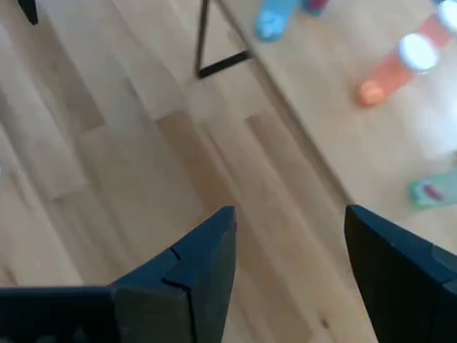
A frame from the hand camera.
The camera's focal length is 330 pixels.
**To stop the rounded white cap at <418, 50> from being pushed sideways into the blue bottle at <277, 1>, which side of the rounded white cap at <418, 50> should a stopper go on, right or left, as the camera sees it?
A) left B) right**
A

**Putting the rounded white cap at <418, 50> into the spot the blue bottle at <277, 1> currently occupies means moving it which way in the image, right or left?
A) right B) left**
B

